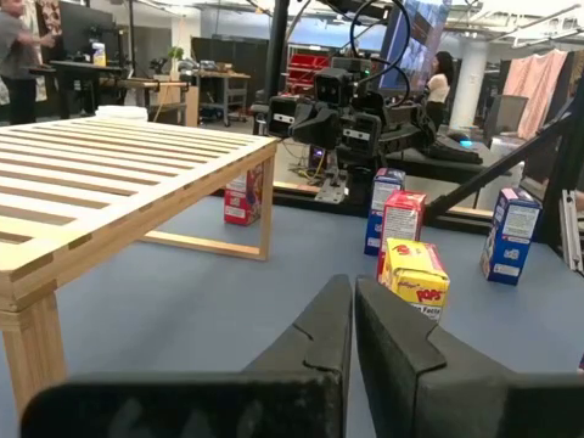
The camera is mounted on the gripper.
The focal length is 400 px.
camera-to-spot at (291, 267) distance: 0.535 m
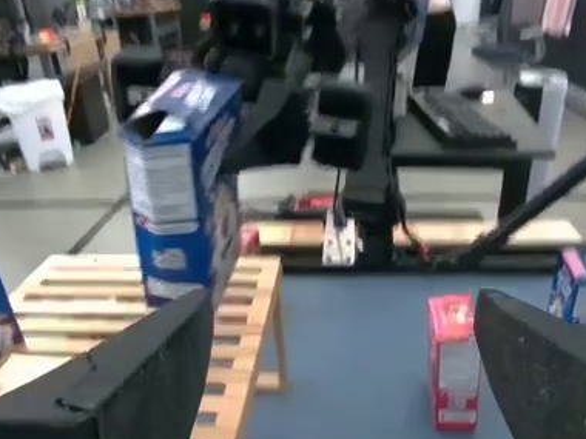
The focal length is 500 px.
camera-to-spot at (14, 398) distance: 0.062 m
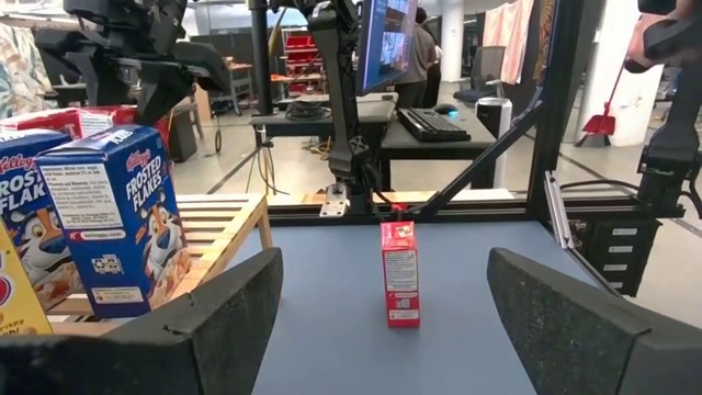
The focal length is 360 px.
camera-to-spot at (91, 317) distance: 0.257 m
